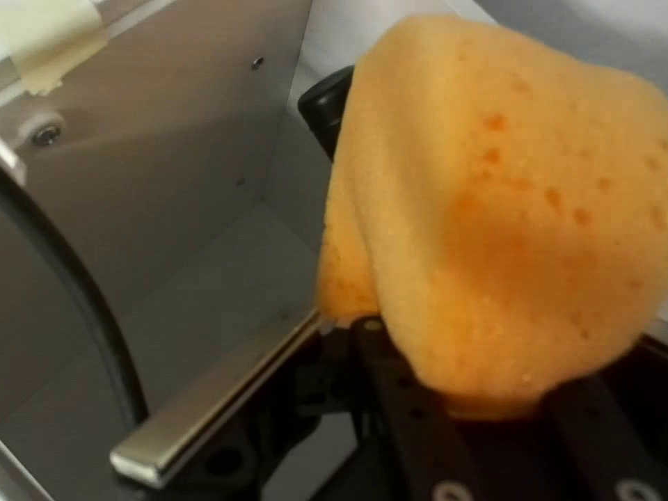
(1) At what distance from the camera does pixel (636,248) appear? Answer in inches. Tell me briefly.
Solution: Along the camera's viewing axis, pixel (636,248) is 3.6 in out.
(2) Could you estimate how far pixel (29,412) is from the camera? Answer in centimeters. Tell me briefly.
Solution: Along the camera's viewing axis, pixel (29,412) is 33.0 cm out.
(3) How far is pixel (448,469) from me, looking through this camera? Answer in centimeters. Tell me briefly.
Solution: Pixel (448,469) is at a depth of 7.5 cm.
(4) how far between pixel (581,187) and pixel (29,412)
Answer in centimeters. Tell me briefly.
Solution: The vector from pixel (581,187) to pixel (29,412) has a length of 36.0 cm.
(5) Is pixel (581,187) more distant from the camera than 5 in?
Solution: no
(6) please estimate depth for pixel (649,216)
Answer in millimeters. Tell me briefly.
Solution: The camera is separated from pixel (649,216) by 90 mm.
